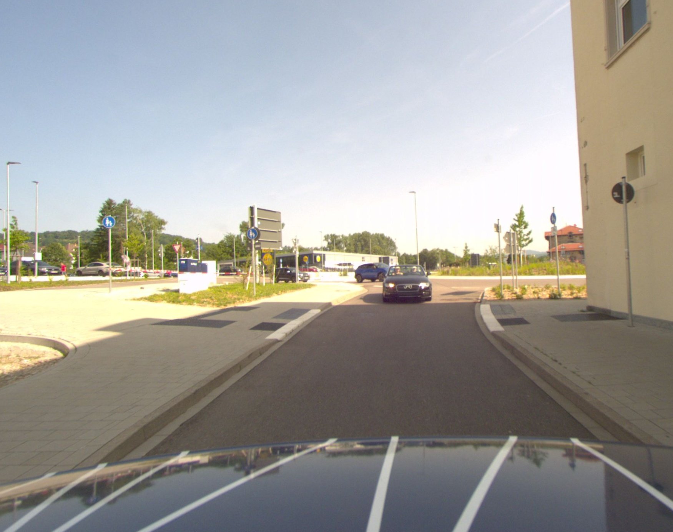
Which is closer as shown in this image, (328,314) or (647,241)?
(647,241)

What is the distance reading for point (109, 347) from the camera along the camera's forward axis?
7145mm

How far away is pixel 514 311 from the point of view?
9.55m

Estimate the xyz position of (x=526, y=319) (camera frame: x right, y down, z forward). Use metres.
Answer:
(4.87, 1.36, 8.19)

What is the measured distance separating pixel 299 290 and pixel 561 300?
38.2 ft

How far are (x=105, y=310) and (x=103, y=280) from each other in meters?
28.4

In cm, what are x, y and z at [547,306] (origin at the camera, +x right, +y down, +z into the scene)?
(674, 130, 1015)

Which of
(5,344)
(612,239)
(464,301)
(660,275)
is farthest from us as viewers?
(464,301)

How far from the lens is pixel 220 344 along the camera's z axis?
24.0 feet

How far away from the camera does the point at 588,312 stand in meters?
7.59

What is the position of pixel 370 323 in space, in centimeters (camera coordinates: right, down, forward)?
(100, 151, 922)

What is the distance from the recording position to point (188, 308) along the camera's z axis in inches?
453

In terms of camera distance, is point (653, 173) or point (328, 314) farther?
point (328, 314)

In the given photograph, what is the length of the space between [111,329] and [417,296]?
864 centimetres

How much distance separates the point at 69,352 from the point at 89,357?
0.56 meters

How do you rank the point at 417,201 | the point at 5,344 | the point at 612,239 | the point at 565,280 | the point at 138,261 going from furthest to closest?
the point at 138,261 → the point at 417,201 → the point at 565,280 → the point at 5,344 → the point at 612,239

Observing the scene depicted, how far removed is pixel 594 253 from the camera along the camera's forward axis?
7.24 meters

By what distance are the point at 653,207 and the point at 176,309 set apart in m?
12.1

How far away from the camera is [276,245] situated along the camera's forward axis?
27.5 metres

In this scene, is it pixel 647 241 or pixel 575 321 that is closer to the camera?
pixel 647 241

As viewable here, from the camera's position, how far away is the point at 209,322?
9.58 m

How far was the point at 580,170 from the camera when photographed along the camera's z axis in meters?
7.65

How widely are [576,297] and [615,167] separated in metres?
7.07
